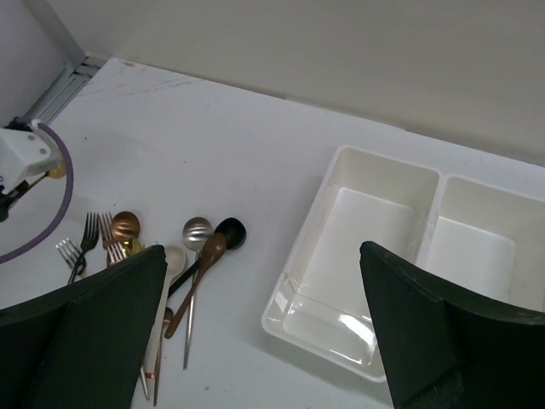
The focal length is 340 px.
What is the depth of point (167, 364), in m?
0.438
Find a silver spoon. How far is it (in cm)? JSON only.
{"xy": [197, 229], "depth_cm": 50.1}
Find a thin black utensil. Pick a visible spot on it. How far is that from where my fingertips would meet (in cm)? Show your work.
Where the fingertips would meet: pixel (262, 250), depth: about 14.9 cm
Thin black utensil: pixel (89, 240), depth: about 53.6 cm
Ahead = object depth - fingertip depth = 53.6 - 14.9 = 38.7 cm
Right of the fingertips: about -29.1 cm
Down from the fingertips: about 3.5 cm
Straight-line distance = sqrt(ahead^2 + right^2 + down^2) = sqrt(38.7^2 + (-29.1)^2 + 3.5^2) = 48.5 cm
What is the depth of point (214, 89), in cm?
67.3
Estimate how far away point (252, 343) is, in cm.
44.0
